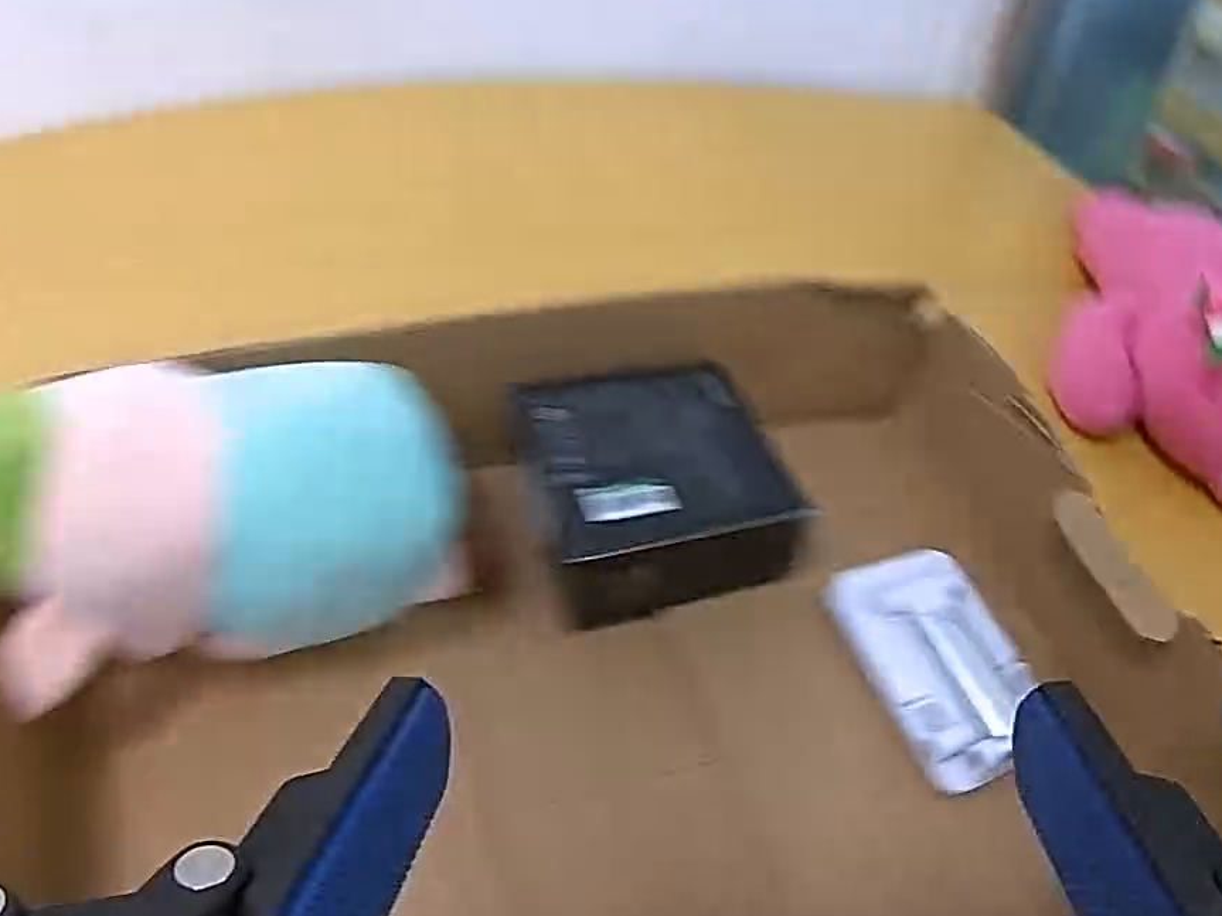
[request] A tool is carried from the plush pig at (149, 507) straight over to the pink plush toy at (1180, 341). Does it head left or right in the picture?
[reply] right
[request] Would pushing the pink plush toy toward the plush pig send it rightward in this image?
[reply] no
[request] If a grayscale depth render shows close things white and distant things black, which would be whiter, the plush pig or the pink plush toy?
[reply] the plush pig
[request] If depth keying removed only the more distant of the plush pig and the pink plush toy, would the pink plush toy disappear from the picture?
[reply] yes
